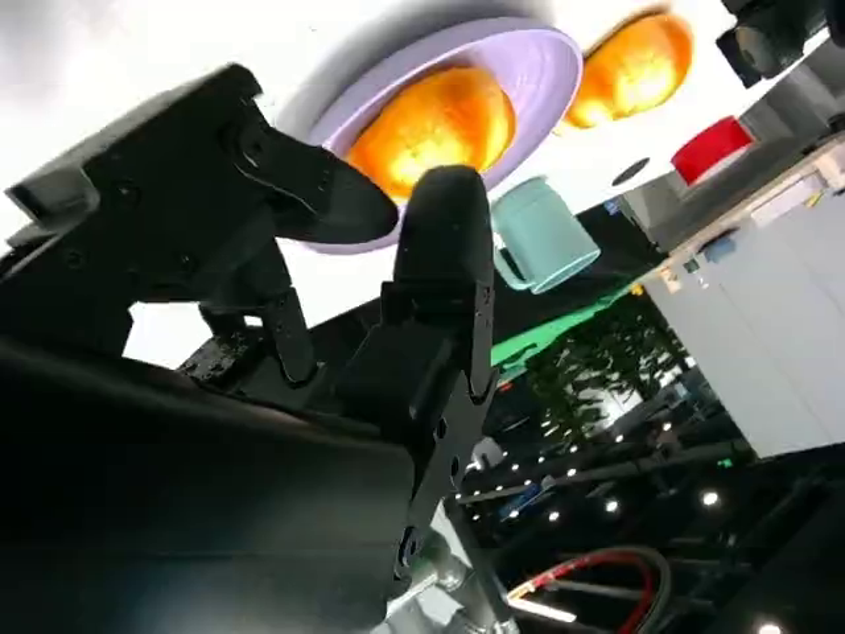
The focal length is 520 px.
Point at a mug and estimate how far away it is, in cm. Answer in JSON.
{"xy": [549, 247], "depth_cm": 49.3}
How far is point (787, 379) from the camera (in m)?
2.292
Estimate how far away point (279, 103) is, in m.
0.235
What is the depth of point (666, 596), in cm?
351.7
